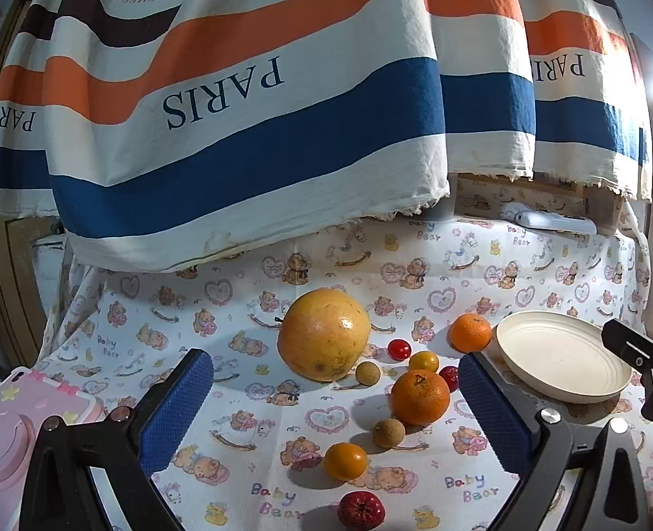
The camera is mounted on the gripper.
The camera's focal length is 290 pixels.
- Please tell me the depth of the large yellow grapefruit @ (324,334) as seen from the camera. Tell me briefly.
- 9.1 inches.
- Please report the distance between the lens and the orange @ (420,397). Tell me briefly.
- Approximately 7.8 inches.
- Judge whether the tabletop @ (250,406) lies more than 21 inches away from the camera. Return a boolean.
- False
- How far away from the viewer does point (454,329) sit? Tell me briefly.
- About 12.0 inches.
- Which sits in front relative to the camera, point (559,324) or point (514,57)? Tell me briefly.
- I'd say point (514,57).
- Point (467,210) is how far from the camera? Tell me briefly.
- 15.0 inches, roughly.
